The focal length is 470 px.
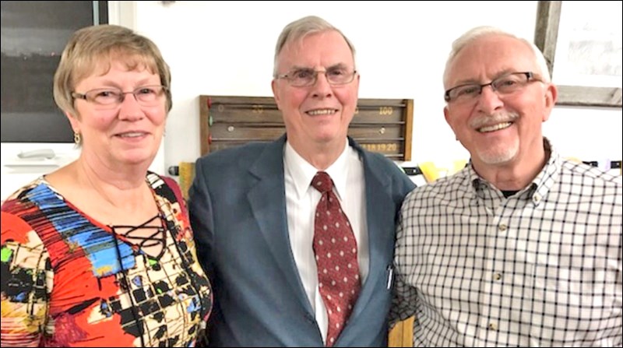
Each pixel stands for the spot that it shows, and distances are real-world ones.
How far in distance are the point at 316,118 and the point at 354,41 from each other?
0.84 m

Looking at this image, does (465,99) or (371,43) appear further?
(371,43)

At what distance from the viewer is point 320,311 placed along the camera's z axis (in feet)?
3.36

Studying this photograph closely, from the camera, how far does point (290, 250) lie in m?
1.03

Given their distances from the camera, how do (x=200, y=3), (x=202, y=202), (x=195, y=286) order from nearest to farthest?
(x=195, y=286) → (x=202, y=202) → (x=200, y=3)

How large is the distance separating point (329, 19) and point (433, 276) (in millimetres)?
1138

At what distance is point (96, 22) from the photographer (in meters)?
0.71

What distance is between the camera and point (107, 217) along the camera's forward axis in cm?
79

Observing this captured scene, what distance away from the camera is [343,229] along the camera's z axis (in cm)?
107

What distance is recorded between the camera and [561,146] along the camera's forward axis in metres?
1.62

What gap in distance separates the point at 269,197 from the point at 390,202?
0.98ft

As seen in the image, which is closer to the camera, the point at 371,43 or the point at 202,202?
the point at 202,202

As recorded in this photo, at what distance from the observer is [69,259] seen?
717mm

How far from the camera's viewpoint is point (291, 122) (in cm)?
114

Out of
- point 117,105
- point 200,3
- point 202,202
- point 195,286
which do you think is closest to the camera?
point 117,105

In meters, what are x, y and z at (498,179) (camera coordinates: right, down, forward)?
(0.41, 0.01, 1.02)

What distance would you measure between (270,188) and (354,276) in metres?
0.28

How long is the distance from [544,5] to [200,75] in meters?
1.47

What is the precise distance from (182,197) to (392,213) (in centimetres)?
49

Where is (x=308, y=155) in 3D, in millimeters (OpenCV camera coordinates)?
(-7, -46, 1136)

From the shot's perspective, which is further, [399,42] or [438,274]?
[399,42]

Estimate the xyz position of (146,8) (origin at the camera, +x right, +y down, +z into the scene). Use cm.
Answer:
(-54, -54, 153)

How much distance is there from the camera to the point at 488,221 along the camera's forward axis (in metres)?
0.99
